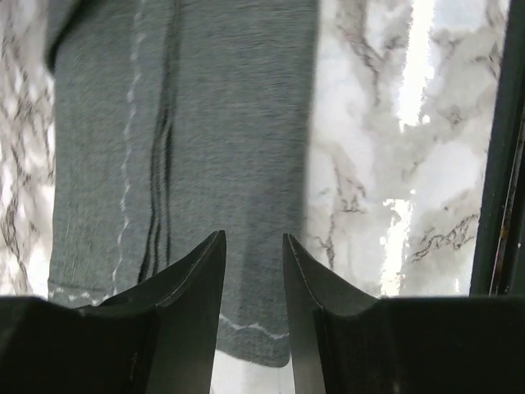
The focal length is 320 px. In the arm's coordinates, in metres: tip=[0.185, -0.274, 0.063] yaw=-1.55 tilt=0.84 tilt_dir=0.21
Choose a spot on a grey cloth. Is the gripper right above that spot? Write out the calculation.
Grey cloth: at (183, 104)
Where the gripper would land: (267, 230)
Offset right in the image ≈ -0.050 m
Offset up in the image ≈ 0.074 m
Image right, in the arm's axes = (cos(yaw), sin(yaw)) = (cos(-1.55), sin(-1.55)) = (0.021, -1.000)
Image up, in the arm's axes = (-sin(yaw), cos(yaw)) = (1.000, 0.021)
Move = offset right × image right + offset up × image up = -0.050 × (0.021, -1.000) + 0.074 × (1.000, 0.021) = (0.073, 0.052) m
Target = tip + move = (0.185, -0.274) + (0.073, 0.052) = (0.258, -0.222) m
Length of the move = √(0.073² + 0.052²) = 0.090 m
Lined up (within 0.02 m)? 0.090 ≥ 0.02, so no
